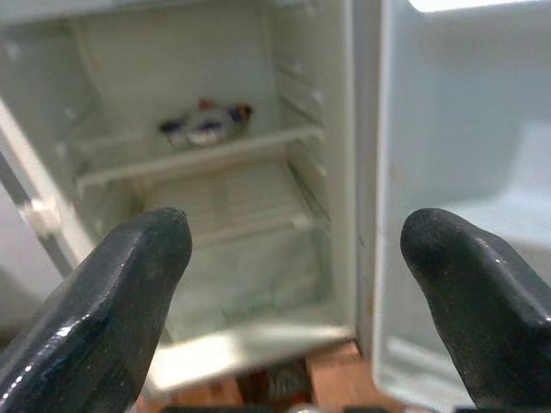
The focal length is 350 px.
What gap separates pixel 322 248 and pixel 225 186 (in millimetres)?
247

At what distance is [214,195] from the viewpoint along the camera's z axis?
73.3 centimetres

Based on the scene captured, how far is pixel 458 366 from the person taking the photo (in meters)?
0.080

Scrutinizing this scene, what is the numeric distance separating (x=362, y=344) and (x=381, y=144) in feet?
1.633

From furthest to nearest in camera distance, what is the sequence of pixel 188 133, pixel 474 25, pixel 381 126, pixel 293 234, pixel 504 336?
pixel 293 234 > pixel 188 133 > pixel 381 126 > pixel 474 25 > pixel 504 336

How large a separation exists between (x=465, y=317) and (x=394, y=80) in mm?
277

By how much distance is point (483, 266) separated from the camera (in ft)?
0.228

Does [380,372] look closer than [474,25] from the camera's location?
No

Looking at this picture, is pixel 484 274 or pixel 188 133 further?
pixel 188 133

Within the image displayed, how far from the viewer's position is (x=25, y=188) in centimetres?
41.0

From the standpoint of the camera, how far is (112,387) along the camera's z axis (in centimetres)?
6.3

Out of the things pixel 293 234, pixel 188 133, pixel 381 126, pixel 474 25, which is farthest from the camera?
pixel 293 234

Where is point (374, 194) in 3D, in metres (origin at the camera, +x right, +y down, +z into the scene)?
(0.105, -0.013, 0.380)

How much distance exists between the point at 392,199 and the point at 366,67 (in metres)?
0.144

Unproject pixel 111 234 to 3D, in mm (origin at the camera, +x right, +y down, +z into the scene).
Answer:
(-36, 6, 74)

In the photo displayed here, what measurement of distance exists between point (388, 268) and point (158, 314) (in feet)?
1.274

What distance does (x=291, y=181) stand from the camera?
0.746m

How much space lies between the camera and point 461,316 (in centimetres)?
7.8

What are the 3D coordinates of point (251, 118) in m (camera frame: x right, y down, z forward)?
(-0.046, -0.148, 0.588)

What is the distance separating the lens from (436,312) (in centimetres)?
8.9

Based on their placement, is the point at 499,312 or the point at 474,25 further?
the point at 474,25

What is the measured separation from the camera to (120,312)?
0.204 ft

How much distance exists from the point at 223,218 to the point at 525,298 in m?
0.615
